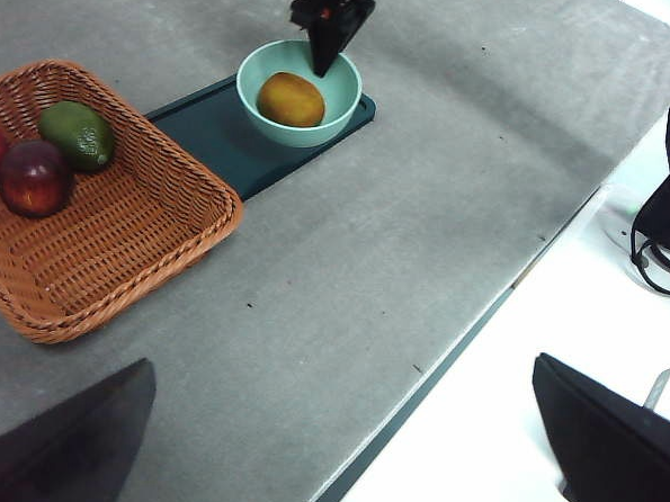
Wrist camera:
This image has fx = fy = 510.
does the camera sit more than 300 mm from the tray at (220, 140)
yes

Give me the depth of the basket at (79, 196). Measure in mm. Digits only.
495

Give me the depth of the spot at pixel (462, 439). Measure in mm. Digits only.
414

The brownish-orange fruit at (291, 99) is further than the spot at pixel (136, 431) by how much? Measure in mm. Digits only.
433

how far apart the basket at (79, 196) and the spot at pixel (462, 439)
Measure in mm. Digits only.
411

Quick check: how far is the tray at (220, 140) from the brownish-orange fruit at (291, 99)? Measure in mm. Digits only.
94

